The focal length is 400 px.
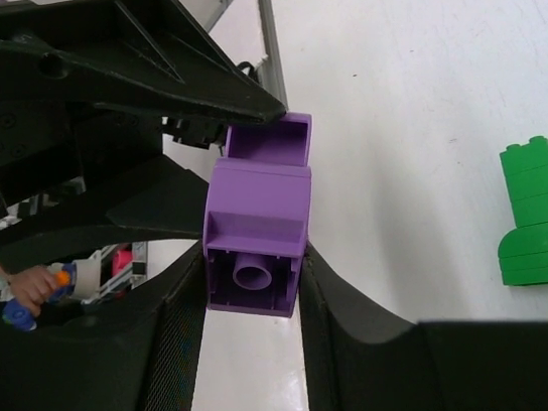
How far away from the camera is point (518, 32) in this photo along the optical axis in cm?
32.4

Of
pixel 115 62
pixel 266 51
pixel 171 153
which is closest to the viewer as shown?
pixel 115 62

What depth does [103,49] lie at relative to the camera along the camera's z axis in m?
0.155

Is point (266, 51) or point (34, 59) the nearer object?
point (34, 59)

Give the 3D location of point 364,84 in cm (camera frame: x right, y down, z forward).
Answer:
(10.4, -14.0, 45.3)

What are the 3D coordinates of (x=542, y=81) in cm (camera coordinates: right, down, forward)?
(20.9, -9.7, 30.4)

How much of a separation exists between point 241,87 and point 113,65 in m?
0.047

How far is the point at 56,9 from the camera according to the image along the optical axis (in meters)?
0.143

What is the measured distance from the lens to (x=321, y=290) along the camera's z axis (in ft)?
0.315

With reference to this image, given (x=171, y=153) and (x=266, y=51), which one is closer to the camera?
(x=266, y=51)

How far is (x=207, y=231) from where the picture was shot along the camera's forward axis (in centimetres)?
12.1

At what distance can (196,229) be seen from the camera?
0.624 feet

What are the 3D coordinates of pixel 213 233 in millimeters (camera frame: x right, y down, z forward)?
(-19, 9, 125)

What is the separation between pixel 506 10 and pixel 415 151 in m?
0.139

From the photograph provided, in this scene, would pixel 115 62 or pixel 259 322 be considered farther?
pixel 259 322

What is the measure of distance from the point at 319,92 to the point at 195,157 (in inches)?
13.04

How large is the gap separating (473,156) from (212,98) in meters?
0.274

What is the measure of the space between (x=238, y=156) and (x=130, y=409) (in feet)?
0.365

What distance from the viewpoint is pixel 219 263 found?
13.9cm

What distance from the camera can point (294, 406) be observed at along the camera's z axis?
46.1cm

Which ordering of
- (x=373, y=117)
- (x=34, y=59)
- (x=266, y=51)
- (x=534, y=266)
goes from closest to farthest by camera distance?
1. (x=34, y=59)
2. (x=534, y=266)
3. (x=373, y=117)
4. (x=266, y=51)

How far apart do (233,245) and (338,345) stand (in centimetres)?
6.6

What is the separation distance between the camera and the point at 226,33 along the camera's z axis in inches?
29.10
